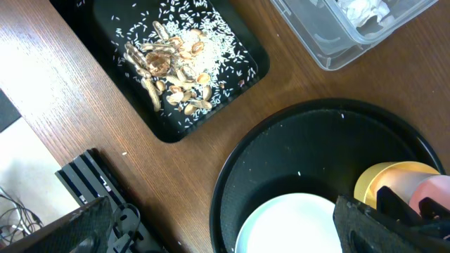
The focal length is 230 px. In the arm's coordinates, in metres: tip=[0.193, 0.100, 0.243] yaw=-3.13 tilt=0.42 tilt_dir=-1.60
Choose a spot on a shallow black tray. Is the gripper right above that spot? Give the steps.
Shallow black tray: at (306, 152)
Spot straight below the gripper: (221, 143)
Error right in the picture ≈ 0.132 m
Error up in the picture ≈ -0.012 m
Picture right, in the arm's axes = (cos(yaw), sin(yaw)) = (cos(-3.13), sin(-3.13)) = (-1.000, -0.012)
Picture up, in the arm's axes = (-sin(yaw), cos(yaw)) = (0.012, -1.000)
Move = error right * picture right + error up * picture up = 0.132 * (-1.000, -0.012) + (-0.012) * (0.012, -1.000) = (-0.132, 0.010) m
Target = tip + move = (0.193, 0.100) + (-0.132, 0.010) = (0.061, 0.110) m
Length of the move = sqrt((-0.132)^2 + 0.010^2) = 0.132 m
Lined up (within 0.02 m)? 0.132 >= 0.02, so no
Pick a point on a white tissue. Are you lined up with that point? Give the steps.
White tissue: at (364, 11)
Spot straight below the gripper: (221, 143)
Error right in the picture ≈ 0.199 m
Error up in the picture ≈ 0.192 m
Picture right, in the arm's axes = (cos(yaw), sin(yaw)) = (cos(-3.13), sin(-3.13)) = (-1.000, -0.012)
Picture up, in the arm's axes = (-sin(yaw), cos(yaw)) = (0.012, -1.000)
Move = error right * picture right + error up * picture up = 0.199 * (-1.000, -0.012) + 0.192 * (0.012, -1.000) = (-0.197, -0.194) m
Target = tip + move = (0.193, 0.100) + (-0.197, -0.194) = (-0.004, -0.094) m
Length of the move = sqrt((-0.197)^2 + (-0.194)^2) = 0.276 m
Lined up (within 0.02 m)? 0.276 >= 0.02, so no
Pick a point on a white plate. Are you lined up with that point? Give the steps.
White plate: at (288, 227)
Spot straight below the gripper: (221, 143)
Error right in the picture ≈ 0.106 m
Error up in the picture ≈ -0.131 m
Picture right, in the arm's axes = (cos(yaw), sin(yaw)) = (cos(-3.13), sin(-3.13)) = (-1.000, -0.012)
Picture up, in the arm's axes = (-sin(yaw), cos(yaw)) = (0.012, -1.000)
Move = error right * picture right + error up * picture up = 0.106 * (-1.000, -0.012) + (-0.131) * (0.012, -1.000) = (-0.108, 0.130) m
Target = tip + move = (0.193, 0.100) + (-0.108, 0.130) = (0.085, 0.230) m
Length of the move = sqrt((-0.108)^2 + 0.130^2) = 0.169 m
Lined up (within 0.02 m)? 0.169 >= 0.02, so no
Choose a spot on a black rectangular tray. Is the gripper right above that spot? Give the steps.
Black rectangular tray: at (94, 17)
Spot straight below the gripper: (221, 143)
Error right in the picture ≈ -0.193 m
Error up in the picture ≈ 0.188 m
Picture right, in the arm's axes = (cos(yaw), sin(yaw)) = (cos(-3.13), sin(-3.13)) = (-1.000, -0.012)
Picture up, in the arm's axes = (-sin(yaw), cos(yaw)) = (0.012, -1.000)
Move = error right * picture right + error up * picture up = -0.193 * (-1.000, -0.012) + 0.188 * (0.012, -1.000) = (0.195, -0.186) m
Target = tip + move = (0.193, 0.100) + (0.195, -0.186) = (0.388, -0.086) m
Length of the move = sqrt(0.195^2 + (-0.186)^2) = 0.269 m
Lined up (within 0.02 m)? 0.269 >= 0.02, so no
